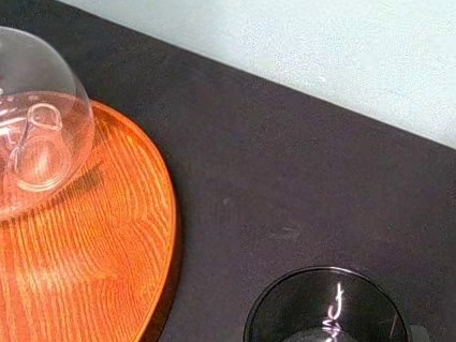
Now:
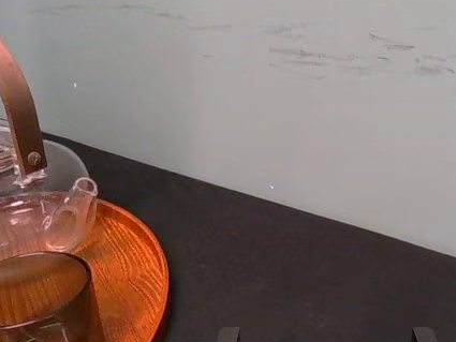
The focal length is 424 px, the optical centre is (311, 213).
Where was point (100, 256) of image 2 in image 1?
[102, 186]
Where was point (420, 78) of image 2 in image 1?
out of view
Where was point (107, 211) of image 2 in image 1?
[112, 120]
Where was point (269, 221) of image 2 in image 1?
[314, 130]
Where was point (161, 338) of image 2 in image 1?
[164, 313]
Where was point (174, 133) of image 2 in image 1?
[193, 1]
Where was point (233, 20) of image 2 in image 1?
out of view
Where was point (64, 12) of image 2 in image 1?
out of view
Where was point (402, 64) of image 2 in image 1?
out of view
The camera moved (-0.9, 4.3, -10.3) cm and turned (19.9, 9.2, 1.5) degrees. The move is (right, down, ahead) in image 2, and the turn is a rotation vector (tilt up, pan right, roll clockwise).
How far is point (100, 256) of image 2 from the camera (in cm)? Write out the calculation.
Same point in image 1: (102, 186)
Lens distortion: small
With the camera's turn undone = (102, 186) rotated by (-19.9, -9.2, -1.5) degrees = (-2, 350)
Parallax in x = -2 − 100 = -102 px
Pixels from centre = -2 − 311 = -313 px
Depth = (focal length × move right − pixels from centre × move ahead) ÷ parallax = (424 × (-0.9) − (-313) × (-10.3)) ÷ (-102) = (-381.6 − 3223.9) ÷ (-102) = -3605.5 ÷ (-102) = 35.3 cm
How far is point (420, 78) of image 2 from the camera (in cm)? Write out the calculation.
Same point in image 1: out of view, so can't triangulate
Depth ≈ 36.2 cm
